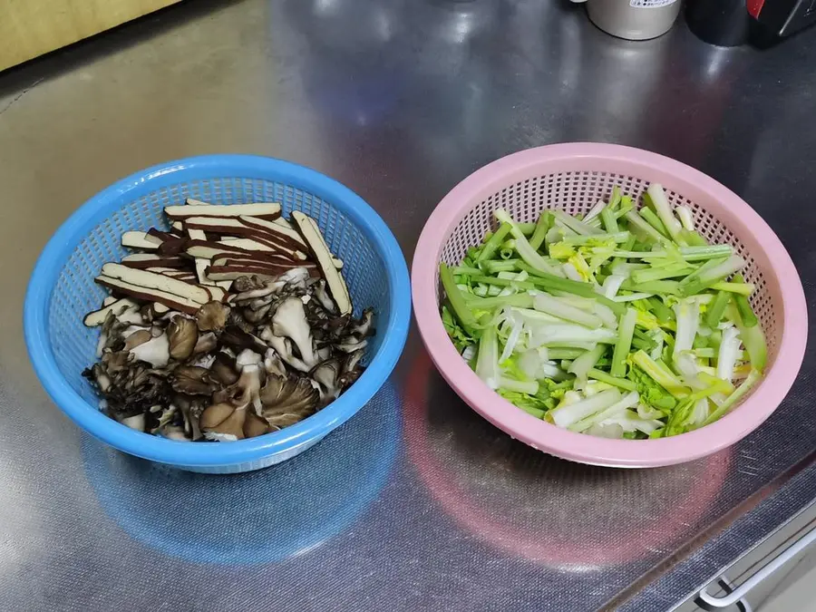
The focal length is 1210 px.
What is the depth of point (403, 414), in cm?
77.2
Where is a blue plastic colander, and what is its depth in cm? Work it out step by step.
Pixel: (143, 212)
Edge pixels: (24, 321), (404, 264)
Size in pixels = √((404 − 24)² + (321 − 264)²) = 384 px
Actual size ≈ 23.4 cm
Depth = focal length × actual size / size in pixels = 1210 × 23.4 / 384 = 73.7 cm
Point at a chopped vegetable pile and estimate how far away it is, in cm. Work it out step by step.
Pixel: (608, 319)
Edge pixels: (445, 289), (766, 349)
Size in pixels = √((766 − 445)² + (349 − 289)²) = 327 px
Actual size ≈ 20.5 cm
Depth = focal length × actual size / size in pixels = 1210 × 20.5 / 327 = 75.9 cm
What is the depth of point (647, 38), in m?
1.00
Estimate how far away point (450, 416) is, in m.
0.77
